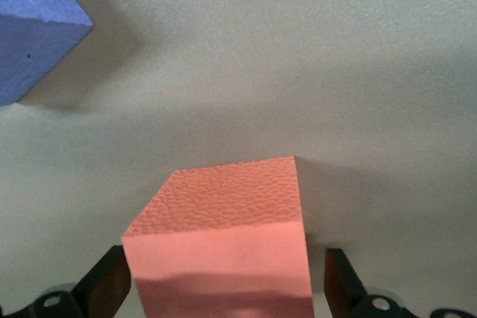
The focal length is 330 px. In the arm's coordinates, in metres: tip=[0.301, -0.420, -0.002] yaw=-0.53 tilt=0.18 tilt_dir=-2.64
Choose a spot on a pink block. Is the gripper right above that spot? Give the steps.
Pink block: pixel (216, 251)
Spot straight below the gripper: (230, 254)
Offset right in the picture ≈ 0.007 m (measured parallel to the ground, though from here the point appears left of the landing spot)
Offset up in the picture ≈ 0.042 m
Picture right, in the arm's axes = (cos(yaw), sin(yaw)) = (cos(-0.53), sin(-0.53)) = (0.863, -0.506)
Picture up, in the arm's axes = (-sin(yaw), cos(yaw)) = (0.506, 0.863)
Move = offset right · picture right + offset up · picture up = 0.007 · (0.863, -0.506) + 0.042 · (0.506, 0.863) = (0.027, 0.033) m
New position = tip + move = (0.301, -0.420) + (0.027, 0.033) = (0.328, -0.387) m
Distance to move = √(0.027² + 0.033²) = 0.043 m
Lined up (within 0.02 m)? 0.043 ≥ 0.02, so no
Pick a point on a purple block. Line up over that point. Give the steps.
Purple block: pixel (28, 22)
Spot straight below the gripper: (230, 254)
Offset right in the picture ≈ -0.059 m
Offset up in the picture ≈ 0.113 m
Picture right, in the arm's axes = (cos(yaw), sin(yaw)) = (cos(-0.53), sin(-0.53)) = (0.863, -0.506)
Picture up, in the arm's axes = (-sin(yaw), cos(yaw)) = (0.506, 0.863)
Move = offset right · picture right + offset up · picture up = -0.059 · (0.863, -0.506) + 0.113 · (0.506, 0.863) = (0.006, 0.127) m
New position = tip + move = (0.301, -0.420) + (0.006, 0.127) = (0.307, -0.293) m
Distance to move = √(0.006² + 0.127²) = 0.127 m
Already lined up (within 0.02 m)? 0.127 ≥ 0.02, so no
